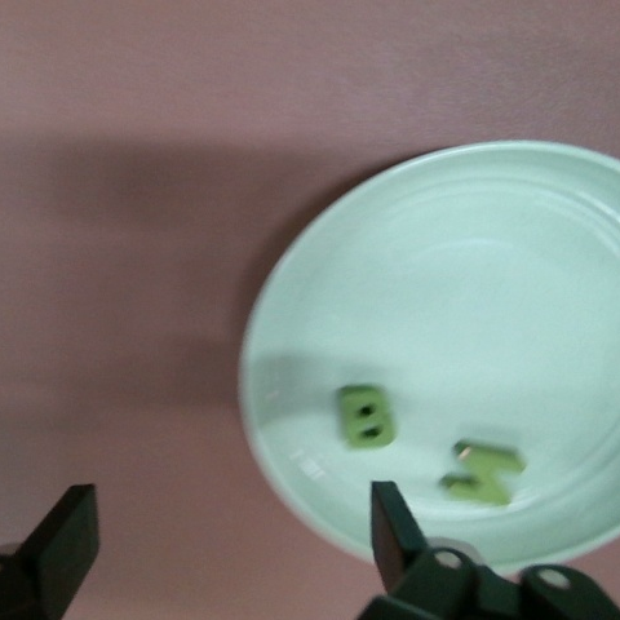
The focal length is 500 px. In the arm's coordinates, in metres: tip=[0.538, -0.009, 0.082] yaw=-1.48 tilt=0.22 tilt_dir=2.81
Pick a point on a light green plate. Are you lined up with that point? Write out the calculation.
Light green plate: at (491, 283)
Going straight down, the gripper lands at: (252, 405)
Offset right in the image ≈ 0.103 m
Offset up in the image ≈ 0.052 m
Image right, in the arm's axes = (cos(yaw), sin(yaw)) = (cos(-1.48), sin(-1.48)) = (0.091, -0.996)
Image up, in the arm's axes = (-sin(yaw), cos(yaw)) = (0.996, 0.091)
Move = offset right * image right + offset up * image up = 0.103 * (0.091, -0.996) + 0.052 * (0.996, 0.091) = (0.061, -0.098) m
New position = tip + move = (0.538, -0.009) + (0.061, -0.098) = (0.599, -0.107) m
Distance to move = sqrt(0.061^2 + (-0.098)^2) = 0.115 m
Lined up (within 0.02 m)? 0.115 >= 0.02, so no
